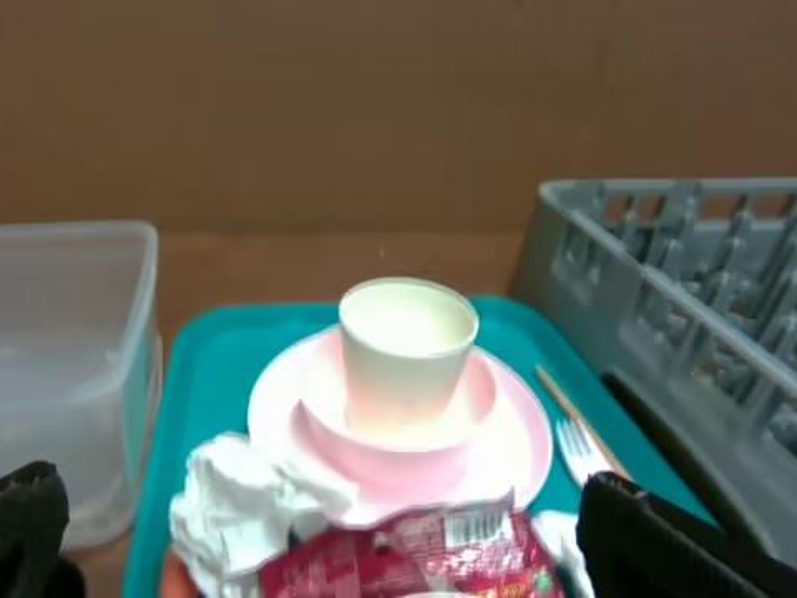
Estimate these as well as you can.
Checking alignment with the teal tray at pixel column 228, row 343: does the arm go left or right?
left
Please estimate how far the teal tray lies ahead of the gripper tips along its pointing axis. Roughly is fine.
30 centimetres
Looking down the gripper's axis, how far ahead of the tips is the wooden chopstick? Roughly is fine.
24 centimetres
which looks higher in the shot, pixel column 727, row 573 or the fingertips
the fingertips
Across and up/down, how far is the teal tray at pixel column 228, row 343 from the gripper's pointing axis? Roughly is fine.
8 centimetres to the left, then 15 centimetres down
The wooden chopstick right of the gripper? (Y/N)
Y
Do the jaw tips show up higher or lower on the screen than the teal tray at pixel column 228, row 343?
lower
